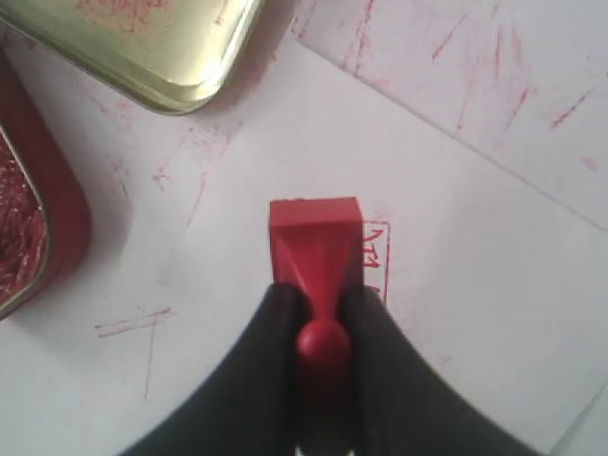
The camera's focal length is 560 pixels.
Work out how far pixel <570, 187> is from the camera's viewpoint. roughly 164 mm
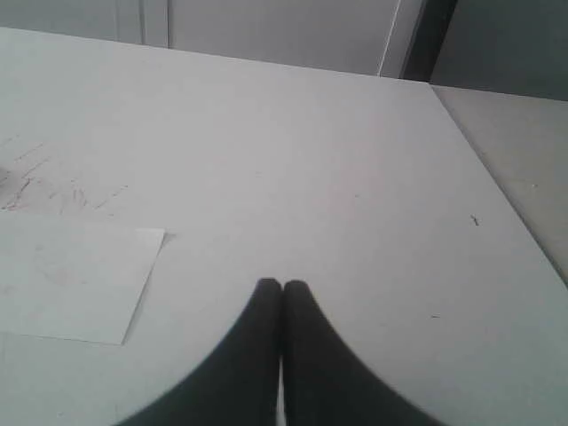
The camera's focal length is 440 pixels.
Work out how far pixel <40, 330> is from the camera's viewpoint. roughly 278 mm
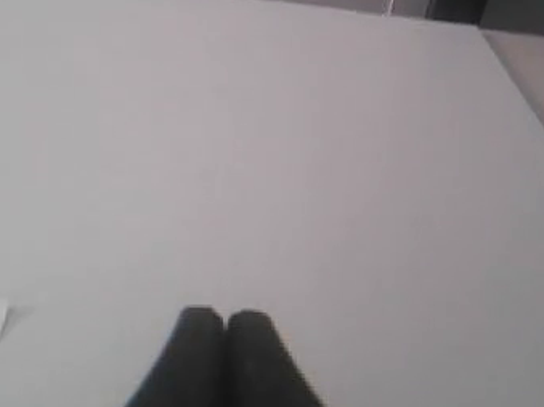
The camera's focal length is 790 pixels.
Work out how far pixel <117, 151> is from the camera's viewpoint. roughly 479 mm
